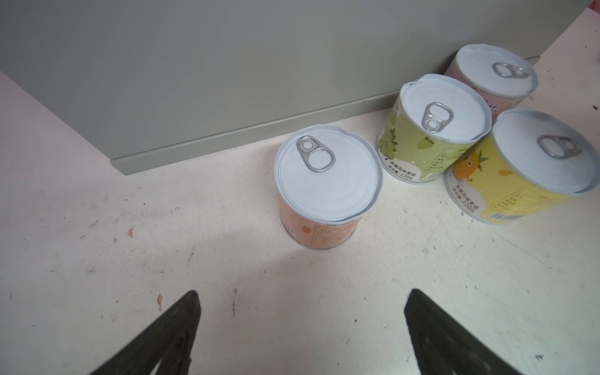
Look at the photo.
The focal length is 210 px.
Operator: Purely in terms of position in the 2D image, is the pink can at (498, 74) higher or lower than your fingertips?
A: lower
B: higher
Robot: B
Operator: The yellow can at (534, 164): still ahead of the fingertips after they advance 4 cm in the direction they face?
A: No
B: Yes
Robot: B
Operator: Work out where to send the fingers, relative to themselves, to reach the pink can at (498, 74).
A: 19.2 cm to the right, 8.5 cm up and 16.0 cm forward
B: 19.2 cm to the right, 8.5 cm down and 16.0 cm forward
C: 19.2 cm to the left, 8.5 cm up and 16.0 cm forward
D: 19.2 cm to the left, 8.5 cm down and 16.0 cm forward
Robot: A
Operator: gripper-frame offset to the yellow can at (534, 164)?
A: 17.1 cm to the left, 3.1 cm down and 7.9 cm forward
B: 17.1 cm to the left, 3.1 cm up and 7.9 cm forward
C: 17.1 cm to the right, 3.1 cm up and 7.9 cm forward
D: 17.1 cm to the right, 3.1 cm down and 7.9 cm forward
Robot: C
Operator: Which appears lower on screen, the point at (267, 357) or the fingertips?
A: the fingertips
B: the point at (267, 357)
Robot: B
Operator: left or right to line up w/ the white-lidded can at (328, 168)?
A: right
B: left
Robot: A
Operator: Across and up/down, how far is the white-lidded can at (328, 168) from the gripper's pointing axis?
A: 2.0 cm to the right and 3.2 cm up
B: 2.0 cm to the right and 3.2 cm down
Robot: A
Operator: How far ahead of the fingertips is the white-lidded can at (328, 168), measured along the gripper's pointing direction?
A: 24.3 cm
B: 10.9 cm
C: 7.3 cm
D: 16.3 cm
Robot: C
